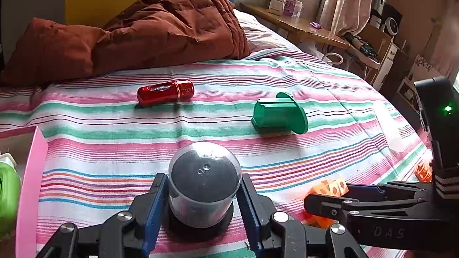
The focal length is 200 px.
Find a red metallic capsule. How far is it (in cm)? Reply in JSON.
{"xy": [166, 92], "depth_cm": 23.6}
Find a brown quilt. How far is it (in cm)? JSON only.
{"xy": [151, 29], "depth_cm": 28.2}
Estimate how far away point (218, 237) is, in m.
0.136
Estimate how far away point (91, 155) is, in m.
0.172
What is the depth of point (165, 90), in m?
0.235
